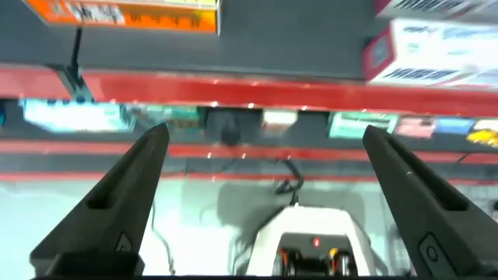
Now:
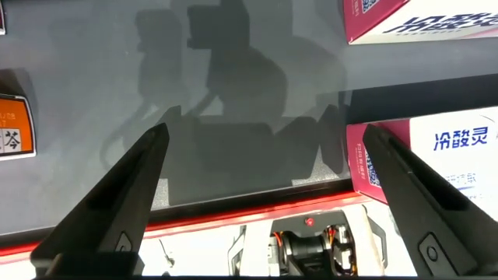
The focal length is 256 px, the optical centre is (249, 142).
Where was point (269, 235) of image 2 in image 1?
[276, 250]
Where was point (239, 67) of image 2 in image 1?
[323, 20]
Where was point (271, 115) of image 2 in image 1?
[336, 44]
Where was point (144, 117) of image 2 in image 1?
[273, 32]
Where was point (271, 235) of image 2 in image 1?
[278, 251]
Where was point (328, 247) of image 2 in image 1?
[331, 276]
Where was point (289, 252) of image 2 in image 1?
[293, 273]
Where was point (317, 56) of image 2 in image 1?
[362, 23]
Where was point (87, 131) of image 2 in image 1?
[244, 32]
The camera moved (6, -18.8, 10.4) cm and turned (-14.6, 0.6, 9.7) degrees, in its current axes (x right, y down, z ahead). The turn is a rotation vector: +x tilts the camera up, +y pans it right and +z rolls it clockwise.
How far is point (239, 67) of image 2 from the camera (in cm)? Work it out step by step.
Same point in image 1: (323, 20)
Lens distortion: small
Without the rotation = (323, 20) rotated by (14.6, -0.6, -9.7) degrees = (302, -86)
Shift in y = -86 − 67 = -153 px
Pixels from centre = -86 − 142 = -228 px
Depth = (focal length × move down − pixels from centre × move ahead) / shift = (256 × (-18.8) − (-228) × 10.4) / (-153) = (-4812.8 − (-2371.2)) / (-153) = -2441.6 / (-153) = 16.0 cm
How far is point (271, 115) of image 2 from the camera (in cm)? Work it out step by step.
Same point in image 1: (336, 44)
Lens distortion: small
Without the rotation = (336, 44) rotated by (14.6, -0.6, -9.7) degrees = (320, -56)
Shift in y = -56 − 115 = -171 px
Pixels from centre = -56 − 142 = -198 px
Depth = (focal length × move down − pixels from centre × move ahead) / shift = (256 × (-18.8) − (-198) × 10.4) / (-171) = (-4812.8 − (-2059.2)) / (-171) = -2753.6 / (-171) = 16.1 cm
